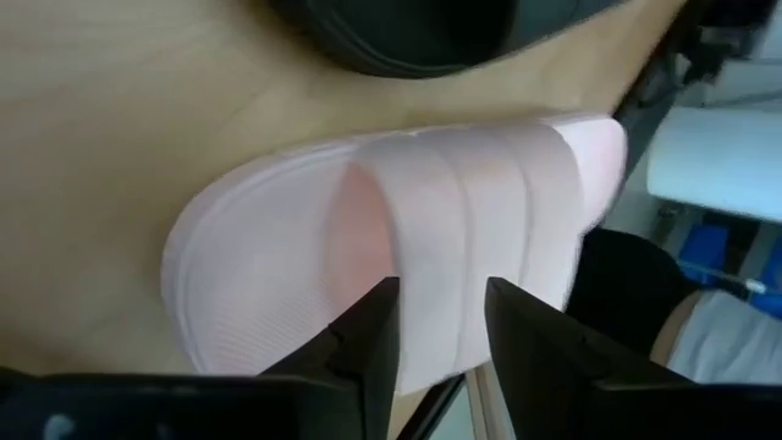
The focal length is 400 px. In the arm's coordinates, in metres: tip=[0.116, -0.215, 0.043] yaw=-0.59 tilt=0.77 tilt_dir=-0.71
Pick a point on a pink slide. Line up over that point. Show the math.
Pink slide: pixel (446, 207)
Spot straight below the gripper: (373, 261)
Gap right in the image: about 0.021 m
Gap up in the image: about 0.015 m
Image right, in the arm's axes = (cos(yaw), sin(yaw)) = (cos(-0.59), sin(-0.59)) = (0.831, -0.556)
Image up, in the arm's axes = (-sin(yaw), cos(yaw)) = (0.556, 0.831)
Move = gap right * image right + gap up * image up = 0.021 * (0.831, -0.556) + 0.015 * (0.556, 0.831) = (0.026, 0.001) m
New position = tip + move = (0.116, -0.215) + (0.026, 0.001) = (0.142, -0.214) m
Length of the move = sqrt(0.026^2 + 0.001^2) = 0.026 m
Lined up to begin with (within 0.02 m)? 0.026 >= 0.02, so no
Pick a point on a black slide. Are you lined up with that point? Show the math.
Black slide: pixel (397, 38)
Spot straight below the gripper: (373, 261)
Gap right in the image: about 0.020 m
Gap up in the image: about 0.064 m
Image right, in the arm's axes = (cos(yaw), sin(yaw)) = (cos(-0.59), sin(-0.59)) = (0.831, -0.556)
Image up, in the arm's axes = (-sin(yaw), cos(yaw)) = (0.556, 0.831)
Move = gap right * image right + gap up * image up = 0.020 * (0.831, -0.556) + 0.064 * (0.556, 0.831) = (0.052, 0.042) m
New position = tip + move = (0.116, -0.215) + (0.052, 0.042) = (0.168, -0.173) m
Length of the move = sqrt(0.052^2 + 0.042^2) = 0.067 m
Lined up (within 0.02 m)? 0.067 >= 0.02, so no
